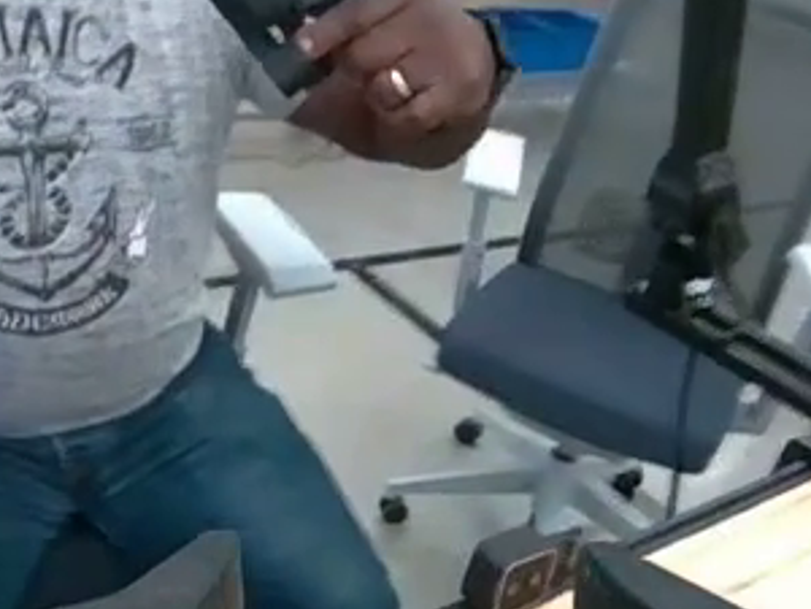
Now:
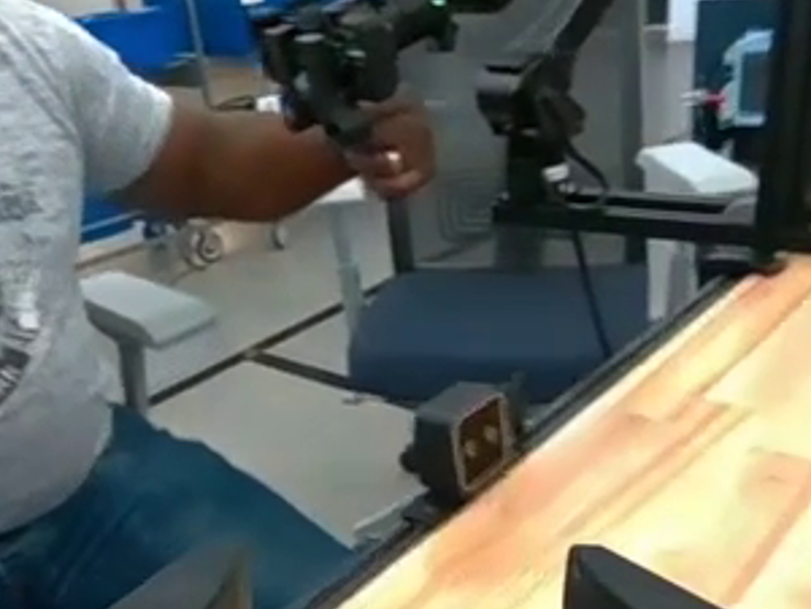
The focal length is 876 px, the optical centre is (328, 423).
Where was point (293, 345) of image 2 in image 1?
[401, 270]
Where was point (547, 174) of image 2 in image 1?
[689, 287]
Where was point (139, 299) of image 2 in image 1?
[265, 234]
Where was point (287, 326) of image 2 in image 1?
[402, 249]
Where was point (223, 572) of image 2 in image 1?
on the gripper
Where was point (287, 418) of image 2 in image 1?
[361, 347]
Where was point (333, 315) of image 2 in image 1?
[450, 254]
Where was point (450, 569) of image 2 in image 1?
out of view
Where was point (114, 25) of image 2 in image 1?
out of view
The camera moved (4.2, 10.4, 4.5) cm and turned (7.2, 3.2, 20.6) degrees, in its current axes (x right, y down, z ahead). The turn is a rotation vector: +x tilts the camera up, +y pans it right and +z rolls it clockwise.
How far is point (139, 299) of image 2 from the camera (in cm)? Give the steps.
Same point in image 1: (265, 234)
Lens distortion: small
Without the rotation = (265, 234) rotated by (-7.2, -3.2, -20.6) degrees = (175, 386)
Shift in y = 386 - 299 = 87 px
Pixels from centre = 386 - 423 = -37 px
Depth = (focal length * move down - pixels from centre * move ahead) / shift = (876 * 10.4 - (-37) * 4.5) / 87 = (9110.4 - (-166.5)) / 87 = 9276.9 / 87 = 106.6 cm
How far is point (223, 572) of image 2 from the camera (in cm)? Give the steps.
Same point in image 1: it moves with the camera, so can't triangulate
Depth ~ 9.1 cm
